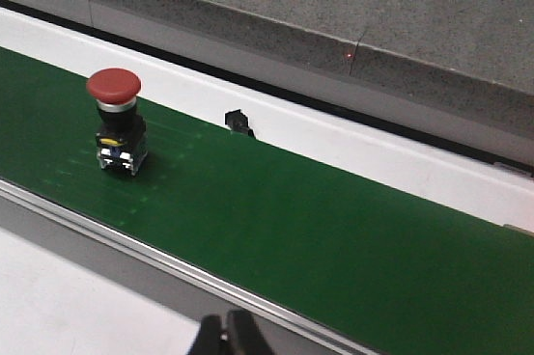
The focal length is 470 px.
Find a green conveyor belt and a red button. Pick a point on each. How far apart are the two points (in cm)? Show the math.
Green conveyor belt: pixel (423, 282), depth: about 32.3 cm
Red button: pixel (114, 86), depth: about 31.6 cm
Difference across the image: about 24.5 cm
Depth difference = 32.3 - 31.6 = 0.7 cm
Straight-line distance = sqrt(difference across the image^2 + depth difference^2) = sqrt(24.5^2 + 0.7^2) = 24.5 cm
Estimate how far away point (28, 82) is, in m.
0.46
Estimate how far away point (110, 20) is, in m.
0.63
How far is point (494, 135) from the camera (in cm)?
49.2
